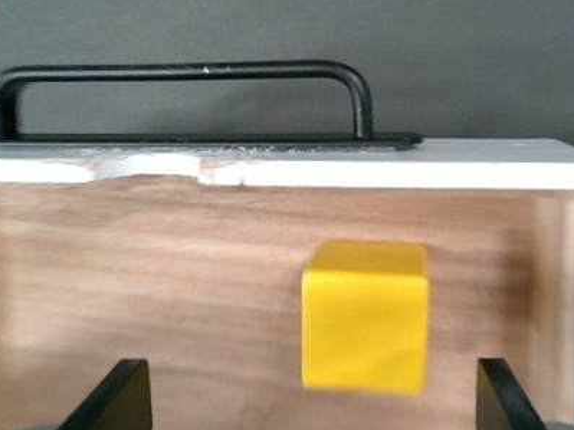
In the real world, how wide is the block? Answer in a sentence.
Answer: For the block, the width is 0.046m.
Calculate the distance from the block at pixel (366, 288) to the black bar handle at pixel (0, 101). Answer in a sentence.
Answer: The estimated distance from the black bar handle at pixel (0, 101) to the block at pixel (366, 288) is 0.164m.
what is distance of the black bar handle to the camera
Answer in a sentence.
Answer: The black bar handle is at a depth of 0.223m.
